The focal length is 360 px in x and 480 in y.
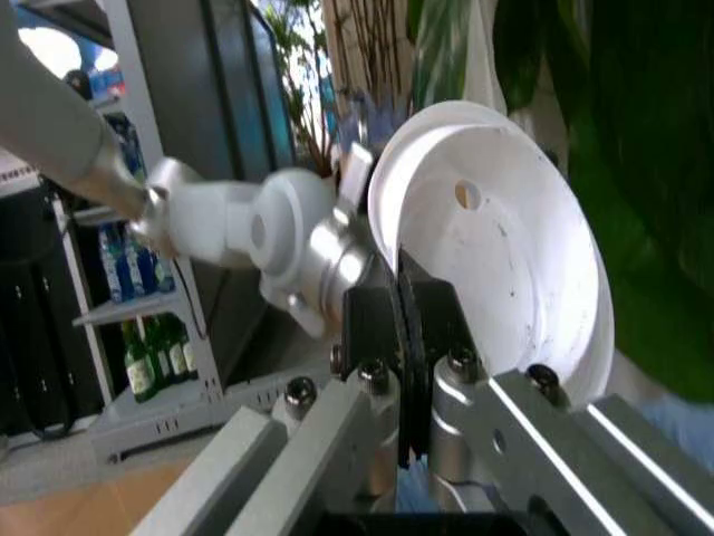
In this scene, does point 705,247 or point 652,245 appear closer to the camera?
point 705,247

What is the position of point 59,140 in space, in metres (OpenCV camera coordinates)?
(-0.358, -0.121, 0.434)

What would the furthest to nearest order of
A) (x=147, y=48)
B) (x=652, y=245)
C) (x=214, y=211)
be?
(x=147, y=48) > (x=214, y=211) > (x=652, y=245)

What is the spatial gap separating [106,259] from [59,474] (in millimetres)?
549

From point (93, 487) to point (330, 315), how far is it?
3.673ft

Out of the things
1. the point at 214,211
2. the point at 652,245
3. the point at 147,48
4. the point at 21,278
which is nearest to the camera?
the point at 652,245

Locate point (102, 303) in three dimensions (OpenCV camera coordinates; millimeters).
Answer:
(-862, 81, 1227)

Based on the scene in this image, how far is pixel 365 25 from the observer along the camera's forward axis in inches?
63.35

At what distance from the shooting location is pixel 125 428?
1117 millimetres

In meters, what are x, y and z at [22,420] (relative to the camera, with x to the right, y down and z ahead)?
(-1.221, 0.413, 1.317)

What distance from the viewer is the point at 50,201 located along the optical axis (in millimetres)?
1187

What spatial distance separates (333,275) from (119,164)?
0.369 meters

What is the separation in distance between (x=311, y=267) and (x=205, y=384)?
895 millimetres

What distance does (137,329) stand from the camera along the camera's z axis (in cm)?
121.3

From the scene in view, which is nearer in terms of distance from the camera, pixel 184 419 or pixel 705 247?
pixel 705 247

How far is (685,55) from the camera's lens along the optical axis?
8.53 inches

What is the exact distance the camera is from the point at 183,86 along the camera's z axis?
1.177 meters

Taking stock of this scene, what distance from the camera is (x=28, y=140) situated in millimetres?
411

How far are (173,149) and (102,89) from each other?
33.4 cm

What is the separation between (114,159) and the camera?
0.494 metres

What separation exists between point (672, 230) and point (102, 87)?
55.92 inches

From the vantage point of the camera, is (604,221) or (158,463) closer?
(604,221)

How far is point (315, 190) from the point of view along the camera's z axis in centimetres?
35.4
